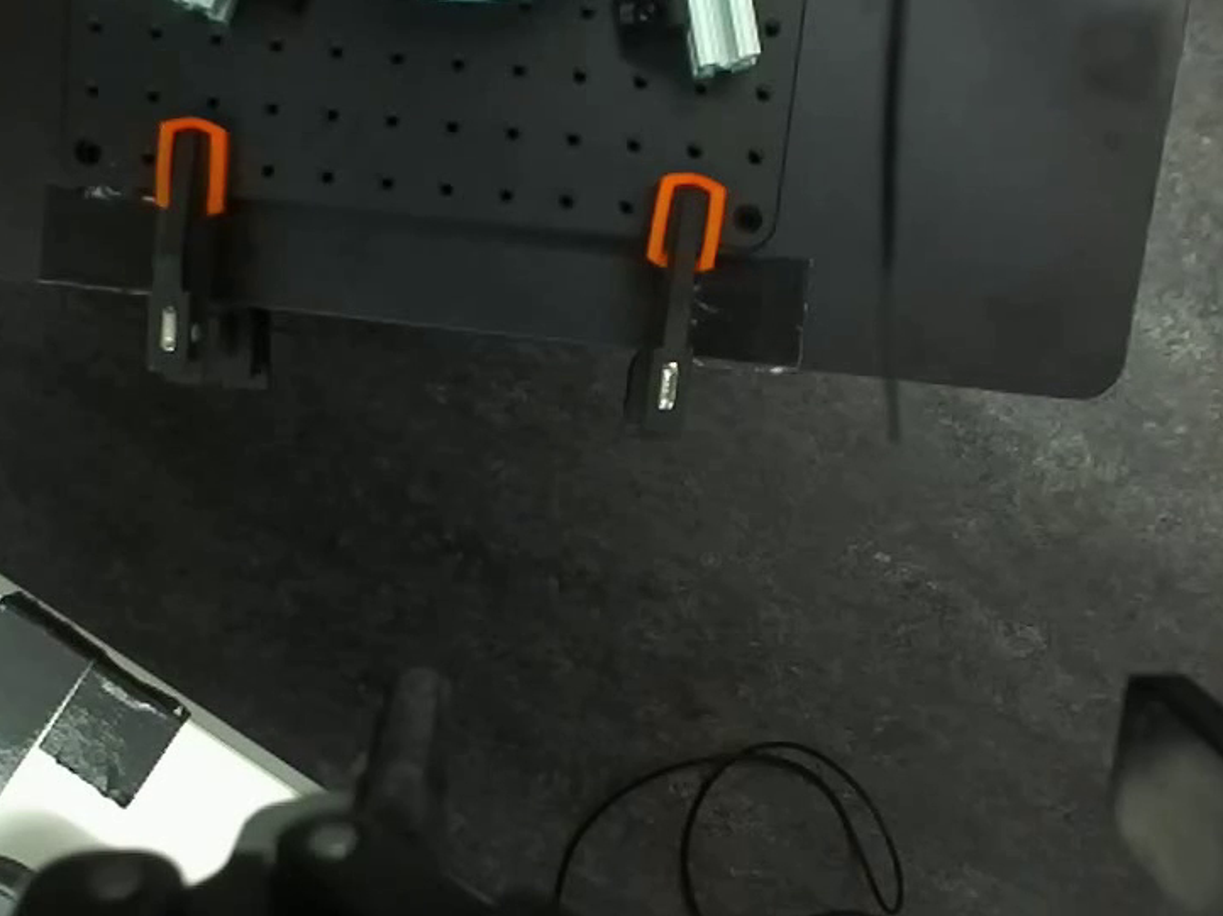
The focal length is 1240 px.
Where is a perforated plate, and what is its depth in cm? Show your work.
Pixel: (415, 97)
Edge pixels: (70, 42), (790, 98)
Apparent size = √((790 - 70)² + (98 - 42)²) = 722 px
Actual size ≈ 30.2 cm
Distance from the camera = focal length × actual size / apparent size = 1240 × 30.2 / 722 = 51.9 cm
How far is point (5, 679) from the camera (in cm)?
56.2
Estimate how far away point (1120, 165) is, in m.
0.52
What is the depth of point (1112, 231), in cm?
52.3
